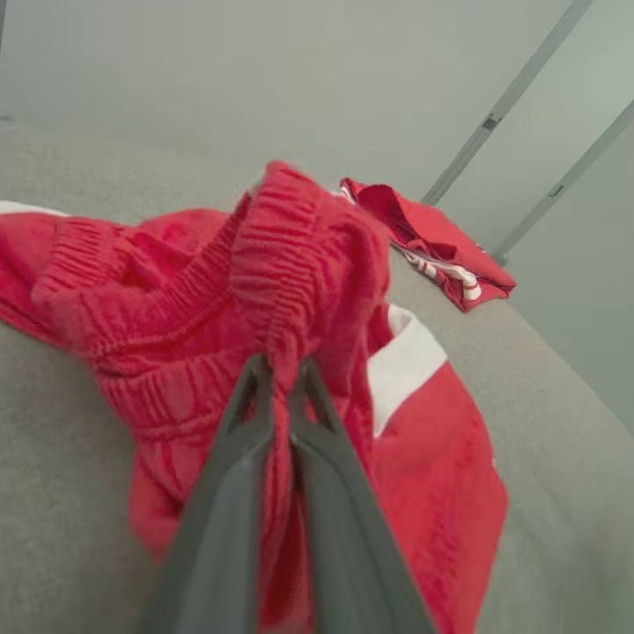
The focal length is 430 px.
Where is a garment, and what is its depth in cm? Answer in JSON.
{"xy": [435, 245], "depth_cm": 43.2}
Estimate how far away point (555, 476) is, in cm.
30.1
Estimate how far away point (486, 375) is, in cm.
34.9
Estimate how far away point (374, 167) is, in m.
0.97
